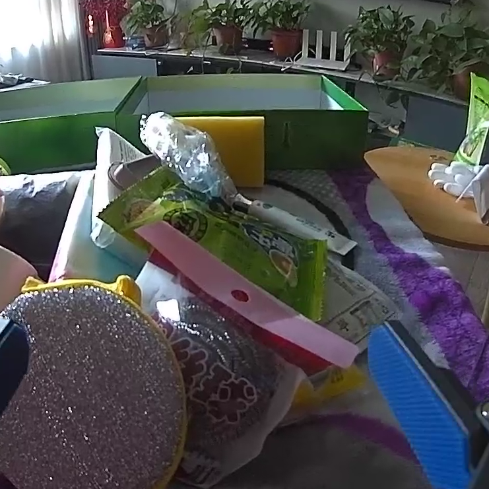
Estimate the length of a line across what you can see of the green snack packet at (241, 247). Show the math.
Physical size ≈ 12.2 cm
Endpoints: (122, 192), (324, 286)
Apparent size = √((324 - 122)² + (286 - 192)²) = 223 px
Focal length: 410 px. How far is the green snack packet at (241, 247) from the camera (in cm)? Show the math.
Depth = focal length × physical size / apparent size = 410 × 12.2 / 223 = 22.4 cm
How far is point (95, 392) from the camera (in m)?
0.14
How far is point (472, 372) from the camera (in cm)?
18.6
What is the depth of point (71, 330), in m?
0.16
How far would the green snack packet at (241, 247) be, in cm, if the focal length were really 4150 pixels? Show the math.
Depth = focal length × physical size / apparent size = 4150 × 12.2 / 223 = 227.0 cm
